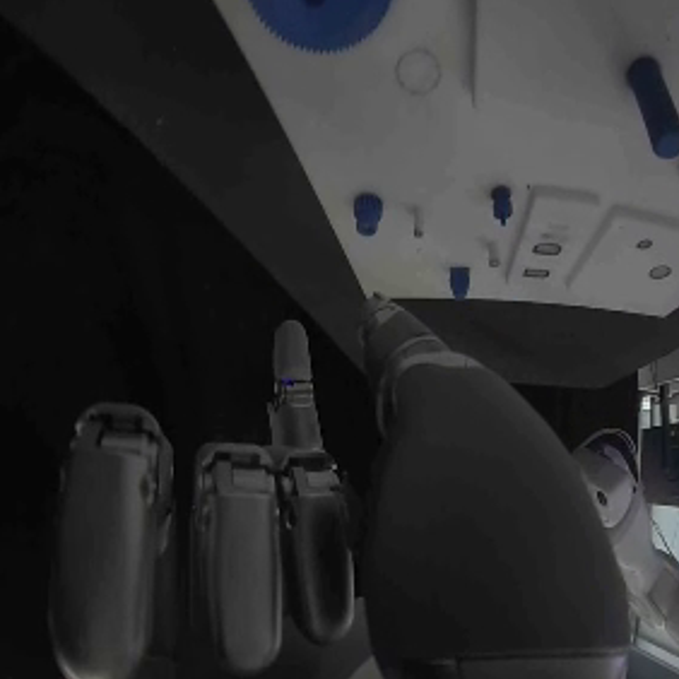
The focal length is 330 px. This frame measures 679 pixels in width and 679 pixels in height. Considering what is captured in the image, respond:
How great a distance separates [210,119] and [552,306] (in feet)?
1.270

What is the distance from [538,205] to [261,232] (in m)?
0.239

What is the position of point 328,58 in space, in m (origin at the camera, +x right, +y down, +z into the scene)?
(-0.006, -0.120, 0.152)

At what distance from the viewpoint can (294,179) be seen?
241mm

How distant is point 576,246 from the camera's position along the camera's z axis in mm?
235

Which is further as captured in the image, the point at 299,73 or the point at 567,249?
the point at 567,249

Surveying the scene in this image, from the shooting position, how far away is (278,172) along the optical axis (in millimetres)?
235

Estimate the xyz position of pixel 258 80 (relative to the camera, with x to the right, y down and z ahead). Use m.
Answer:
(-0.046, -0.121, 0.165)

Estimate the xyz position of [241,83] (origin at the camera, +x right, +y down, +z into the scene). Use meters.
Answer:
(-0.057, -0.124, 0.170)

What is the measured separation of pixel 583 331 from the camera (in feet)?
1.255

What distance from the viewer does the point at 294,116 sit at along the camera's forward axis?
0.188 metres

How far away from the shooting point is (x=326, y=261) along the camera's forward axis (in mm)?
346

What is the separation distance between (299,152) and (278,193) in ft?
0.160

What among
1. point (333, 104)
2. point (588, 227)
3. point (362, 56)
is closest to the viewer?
point (362, 56)

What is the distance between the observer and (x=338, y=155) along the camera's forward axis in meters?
0.212

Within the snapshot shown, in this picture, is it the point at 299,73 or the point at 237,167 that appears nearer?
the point at 299,73

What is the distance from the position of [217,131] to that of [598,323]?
0.463 meters

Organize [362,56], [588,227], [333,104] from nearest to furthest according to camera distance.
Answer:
[362,56] < [333,104] < [588,227]

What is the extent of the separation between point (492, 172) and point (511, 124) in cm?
3.8

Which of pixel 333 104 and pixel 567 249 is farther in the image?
pixel 567 249

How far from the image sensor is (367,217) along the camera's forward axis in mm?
242

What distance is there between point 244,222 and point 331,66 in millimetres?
164

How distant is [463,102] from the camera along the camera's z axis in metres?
0.161
